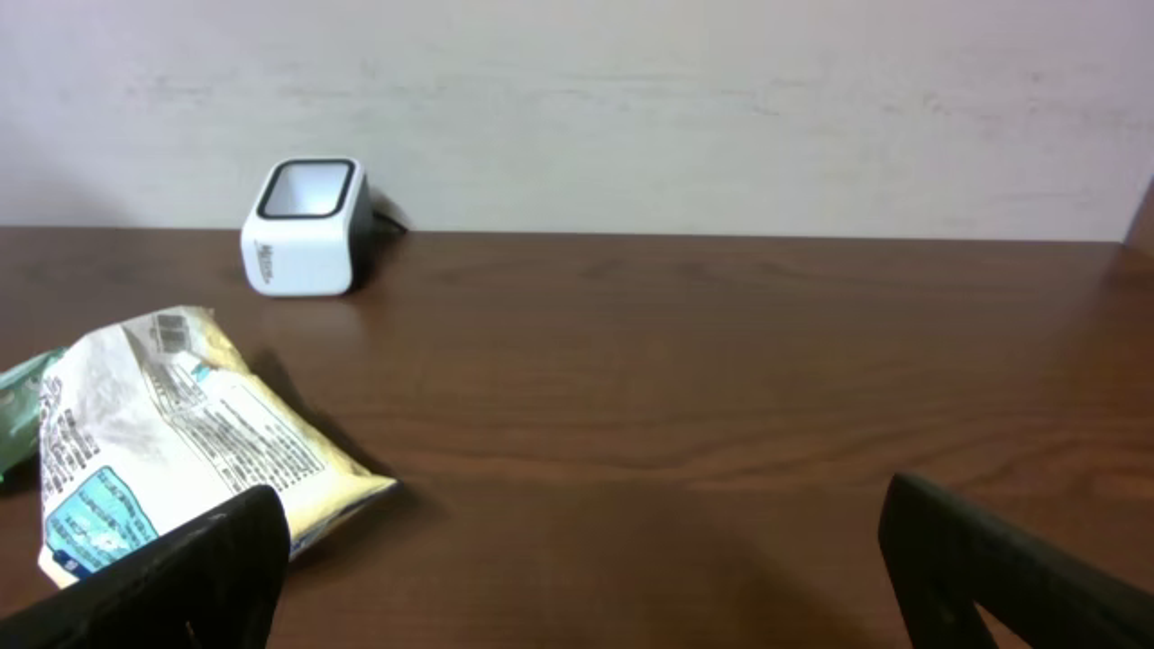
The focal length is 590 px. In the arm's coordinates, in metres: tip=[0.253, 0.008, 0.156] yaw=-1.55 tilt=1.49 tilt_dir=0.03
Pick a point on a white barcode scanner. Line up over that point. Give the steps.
White barcode scanner: pixel (307, 233)
Where the gripper would land: below the picture
Gap right in the picture ≈ -0.217 m
Gap up in the picture ≈ 0.374 m
Picture right, in the arm's axes = (cos(yaw), sin(yaw)) = (cos(-1.55), sin(-1.55)) = (0.021, -1.000)
Picture up, in the arm's axes = (-sin(yaw), cos(yaw)) = (1.000, 0.021)
Move = gap right × picture right + gap up × picture up = -0.217 × (0.021, -1.000) + 0.374 × (1.000, 0.021) = (0.369, 0.225) m
New position = tip + move = (0.253, 0.008) + (0.369, 0.225) = (0.622, 0.233) m
Length of the move = √(0.369² + 0.225²) = 0.432 m
Already lined up (within 0.02 m)? 0.432 ≥ 0.02, so no
